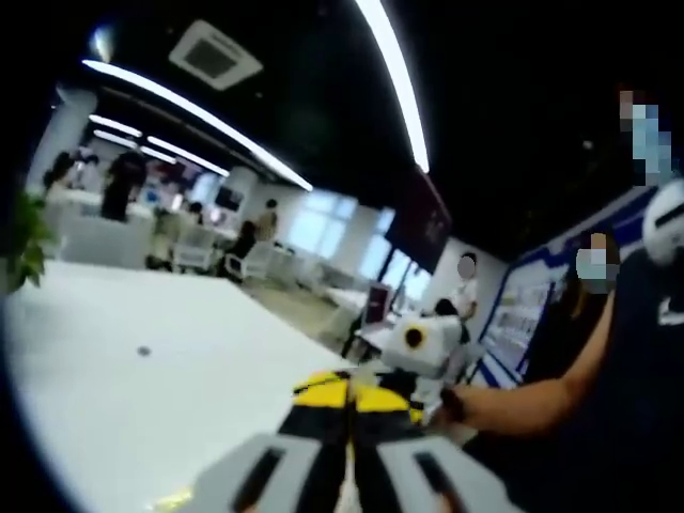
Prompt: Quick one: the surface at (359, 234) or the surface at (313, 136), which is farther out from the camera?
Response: surface at (359, 234)

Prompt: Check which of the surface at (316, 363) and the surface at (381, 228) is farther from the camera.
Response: surface at (381, 228)

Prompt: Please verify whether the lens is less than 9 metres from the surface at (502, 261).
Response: Yes

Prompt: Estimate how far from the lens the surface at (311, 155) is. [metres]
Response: 3.83

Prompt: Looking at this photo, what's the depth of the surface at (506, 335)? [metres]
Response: 2.36

